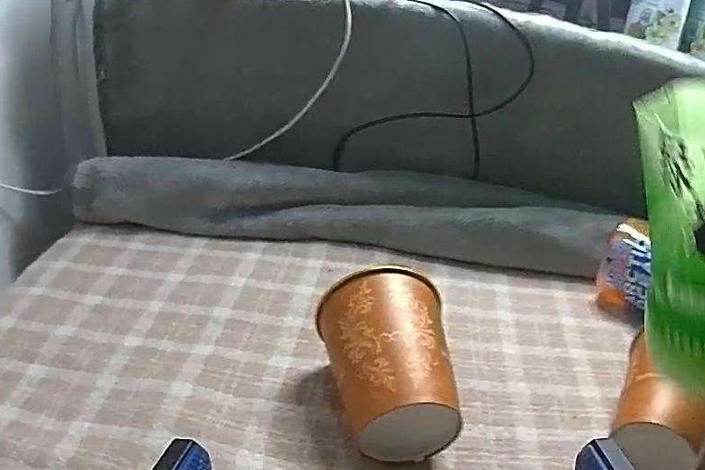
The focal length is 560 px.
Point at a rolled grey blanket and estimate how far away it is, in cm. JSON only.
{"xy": [332, 215], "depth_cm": 44.3}
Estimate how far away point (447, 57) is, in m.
0.415
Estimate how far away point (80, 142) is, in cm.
45.7
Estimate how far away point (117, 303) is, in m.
0.352
